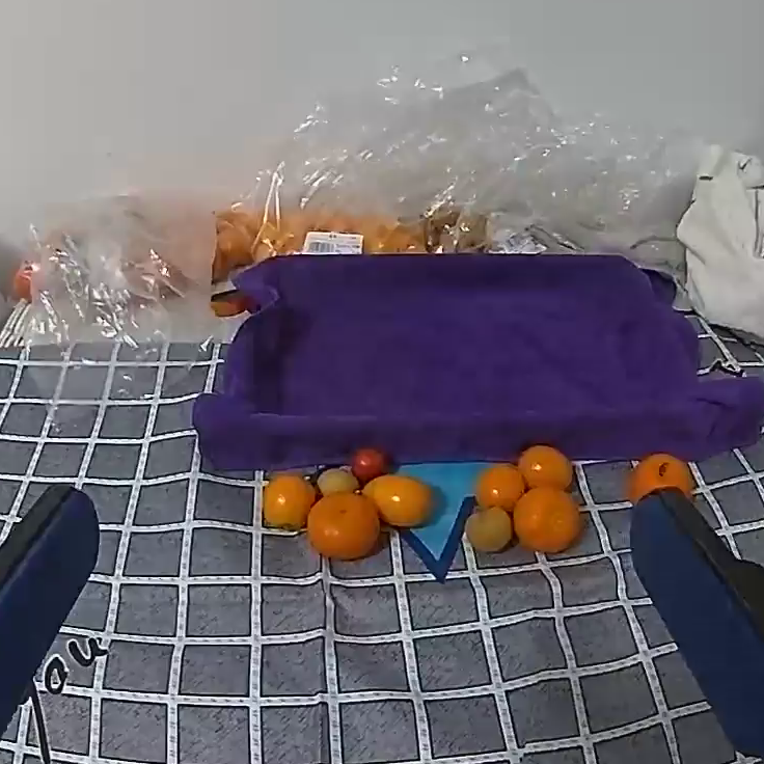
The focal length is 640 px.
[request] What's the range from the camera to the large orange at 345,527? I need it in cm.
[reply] About 34.6 cm.
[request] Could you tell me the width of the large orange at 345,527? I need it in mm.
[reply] About 43 mm.
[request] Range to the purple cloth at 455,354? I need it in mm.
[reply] About 503 mm.
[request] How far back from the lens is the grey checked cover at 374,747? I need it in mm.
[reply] About 255 mm.
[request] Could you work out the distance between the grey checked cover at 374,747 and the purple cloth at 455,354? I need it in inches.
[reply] About 12.2 in.
